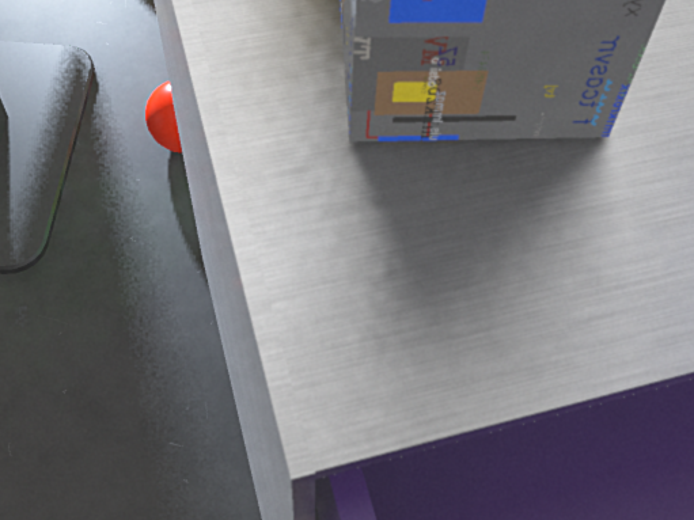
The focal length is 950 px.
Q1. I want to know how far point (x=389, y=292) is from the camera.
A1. roughly 23.0 cm

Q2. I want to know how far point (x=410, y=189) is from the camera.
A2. roughly 24.6 cm

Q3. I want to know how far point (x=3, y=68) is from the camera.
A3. roughly 78.3 cm

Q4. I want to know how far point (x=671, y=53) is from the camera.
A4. roughly 27.4 cm

